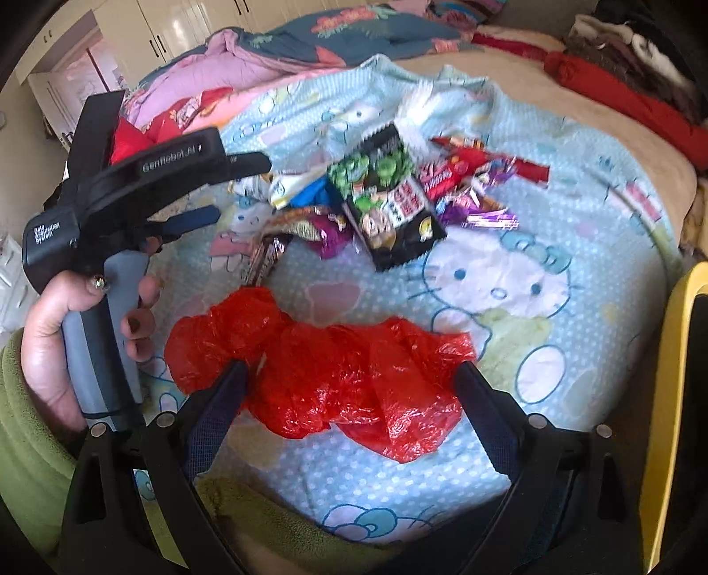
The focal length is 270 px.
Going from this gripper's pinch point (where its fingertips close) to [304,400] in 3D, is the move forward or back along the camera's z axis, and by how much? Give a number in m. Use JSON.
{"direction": "back", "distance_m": 0.032}

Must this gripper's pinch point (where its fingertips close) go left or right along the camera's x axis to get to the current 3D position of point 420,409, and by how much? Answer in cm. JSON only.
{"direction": "right", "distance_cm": 2.5}

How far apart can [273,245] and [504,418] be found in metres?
0.164

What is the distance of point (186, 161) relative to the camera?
10.0 cm

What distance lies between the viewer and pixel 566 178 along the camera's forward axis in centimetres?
16.8

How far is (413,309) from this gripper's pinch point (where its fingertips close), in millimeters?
42

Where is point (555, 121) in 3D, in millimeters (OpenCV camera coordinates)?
(237, -196, 202)

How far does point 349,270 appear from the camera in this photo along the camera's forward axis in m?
0.161

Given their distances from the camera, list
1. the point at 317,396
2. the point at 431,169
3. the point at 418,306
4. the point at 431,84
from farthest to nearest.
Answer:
the point at 431,84
the point at 431,169
the point at 418,306
the point at 317,396

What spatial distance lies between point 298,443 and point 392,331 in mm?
70

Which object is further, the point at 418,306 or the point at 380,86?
the point at 380,86

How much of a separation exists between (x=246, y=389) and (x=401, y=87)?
388mm

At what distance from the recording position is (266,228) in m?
0.175

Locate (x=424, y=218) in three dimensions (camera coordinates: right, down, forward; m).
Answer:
(0.039, -0.039, 0.140)

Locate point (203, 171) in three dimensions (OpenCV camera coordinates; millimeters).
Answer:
(-76, -61, 114)

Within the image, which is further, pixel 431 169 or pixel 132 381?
pixel 431 169

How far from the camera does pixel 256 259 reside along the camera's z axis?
0.560 feet

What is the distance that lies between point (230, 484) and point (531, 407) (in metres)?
0.156

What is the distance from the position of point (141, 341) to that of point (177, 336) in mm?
30

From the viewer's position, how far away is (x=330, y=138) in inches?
10.07

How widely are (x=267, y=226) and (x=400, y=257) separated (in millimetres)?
92

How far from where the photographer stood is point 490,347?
117mm

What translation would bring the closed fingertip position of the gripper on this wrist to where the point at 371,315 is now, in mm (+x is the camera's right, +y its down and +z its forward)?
(9, -23, 12)

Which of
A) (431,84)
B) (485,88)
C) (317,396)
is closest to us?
(317,396)

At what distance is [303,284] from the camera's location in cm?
16.2

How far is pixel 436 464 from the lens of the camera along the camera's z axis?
99 mm

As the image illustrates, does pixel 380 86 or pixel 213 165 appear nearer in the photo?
pixel 213 165
